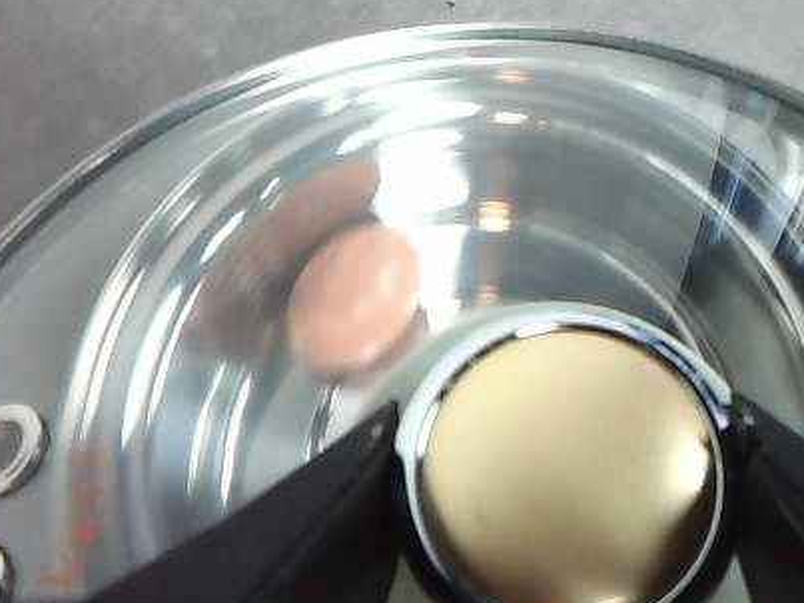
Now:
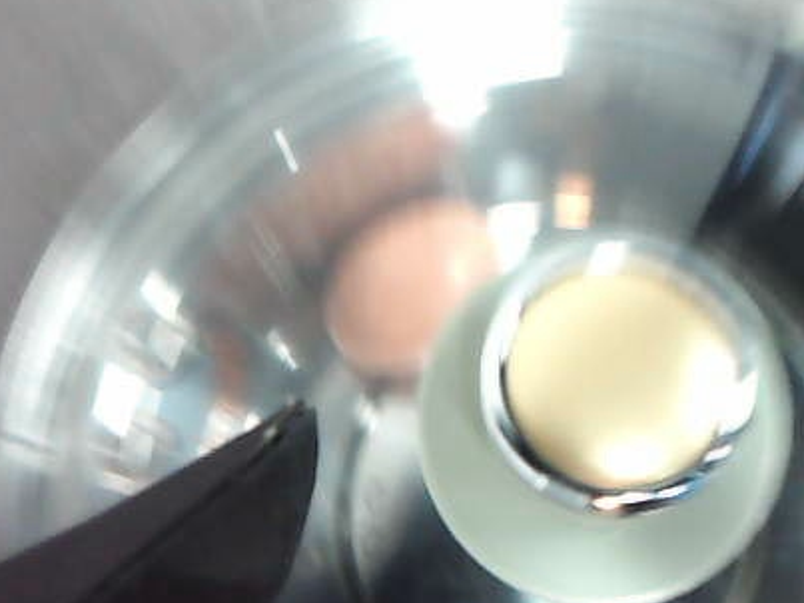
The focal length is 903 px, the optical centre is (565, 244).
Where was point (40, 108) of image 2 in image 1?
[19, 148]
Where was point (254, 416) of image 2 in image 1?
[232, 414]
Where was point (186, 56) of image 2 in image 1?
[150, 100]
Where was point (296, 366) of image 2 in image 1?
[266, 367]
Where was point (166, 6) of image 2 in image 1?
[130, 55]
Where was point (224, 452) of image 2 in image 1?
on the gripper
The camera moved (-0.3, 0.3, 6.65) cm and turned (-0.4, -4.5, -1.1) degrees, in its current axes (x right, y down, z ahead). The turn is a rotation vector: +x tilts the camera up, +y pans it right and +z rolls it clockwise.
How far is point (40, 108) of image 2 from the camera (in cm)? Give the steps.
Match in image 1: (19, 148)
Lens distortion: small
Without the rotation = (19, 148) rotated by (0.4, 4.5, 1.1) degrees = (113, 136)
Shift in x = 113 − 40 = 73 px
Pixels from centre = 113 − 565 = -452 px
Depth = (focal length × move right − pixels from centre × move ahead) ÷ shift = (903 × (-0.3) − (-452) × 6.65) ÷ 73 = (-270.9 − (-3005.8)) ÷ 73 = 2734.9 ÷ 73 = 37.5 cm
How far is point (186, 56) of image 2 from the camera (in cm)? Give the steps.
Match in image 1: (150, 100)
Lens distortion: small
Without the rotation = (150, 100) rotated by (0.4, 4.5, 1.1) degrees = (235, 91)
Shift in x = 235 − 186 = 49 px
Pixels from centre = 235 − 565 = -330 px
Depth = (focal length × move right − pixels from centre × move ahead) ÷ shift = (903 × (-0.3) − (-330) × 6.65) ÷ 49 = (-270.9 − (-2194.5)) ÷ 49 = 1923.6 ÷ 49 = 39.3 cm
